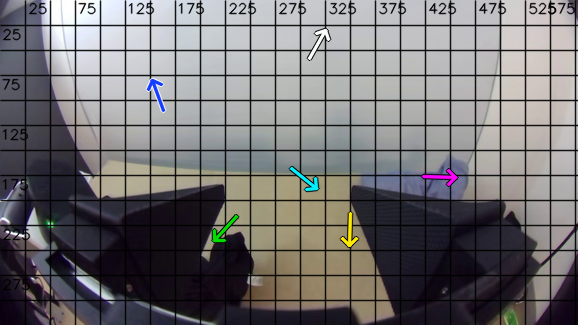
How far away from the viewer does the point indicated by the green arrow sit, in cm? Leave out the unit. 37.9
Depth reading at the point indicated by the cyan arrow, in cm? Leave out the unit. 48.3
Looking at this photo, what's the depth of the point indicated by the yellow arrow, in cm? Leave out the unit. 34.6
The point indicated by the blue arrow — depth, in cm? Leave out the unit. 57.2
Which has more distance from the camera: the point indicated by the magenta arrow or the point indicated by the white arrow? point indicated by the white arrow
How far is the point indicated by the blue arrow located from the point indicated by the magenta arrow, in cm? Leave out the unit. 88.3
